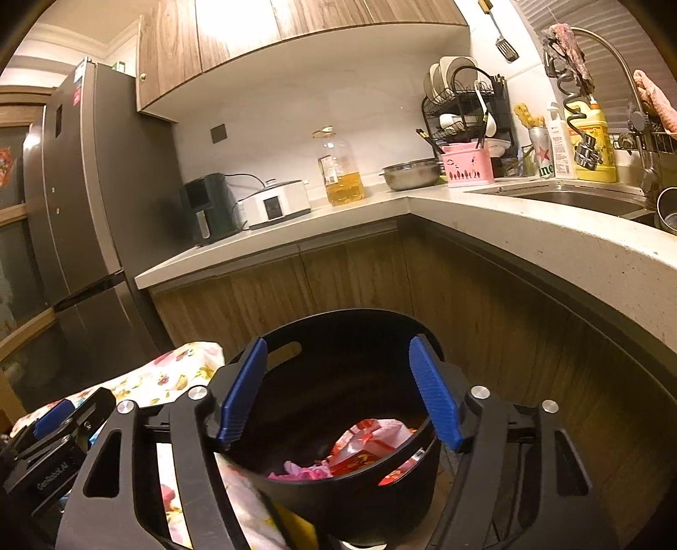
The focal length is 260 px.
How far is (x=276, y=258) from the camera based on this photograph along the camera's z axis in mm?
763

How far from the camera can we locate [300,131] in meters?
1.137

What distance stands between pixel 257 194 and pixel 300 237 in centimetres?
34.9

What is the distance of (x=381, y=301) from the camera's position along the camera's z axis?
0.807 meters

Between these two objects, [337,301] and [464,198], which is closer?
[464,198]

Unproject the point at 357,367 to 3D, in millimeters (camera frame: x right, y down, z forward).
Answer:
(27, 120, 332)

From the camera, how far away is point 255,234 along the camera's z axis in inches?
29.13

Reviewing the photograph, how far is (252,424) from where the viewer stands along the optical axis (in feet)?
0.860

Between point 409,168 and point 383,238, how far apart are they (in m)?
0.431

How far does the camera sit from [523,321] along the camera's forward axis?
28.4cm

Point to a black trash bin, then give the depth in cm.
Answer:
(339, 478), 11.4 cm

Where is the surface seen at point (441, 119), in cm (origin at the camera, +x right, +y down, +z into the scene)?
(45.0, -67.6, 91.6)

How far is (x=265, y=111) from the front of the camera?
43.21 inches

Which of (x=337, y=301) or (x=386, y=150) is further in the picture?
(x=386, y=150)

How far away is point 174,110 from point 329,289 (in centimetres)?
119.3

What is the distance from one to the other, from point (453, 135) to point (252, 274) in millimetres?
984

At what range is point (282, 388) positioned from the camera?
1.033 feet

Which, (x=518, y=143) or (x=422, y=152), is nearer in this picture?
(x=518, y=143)
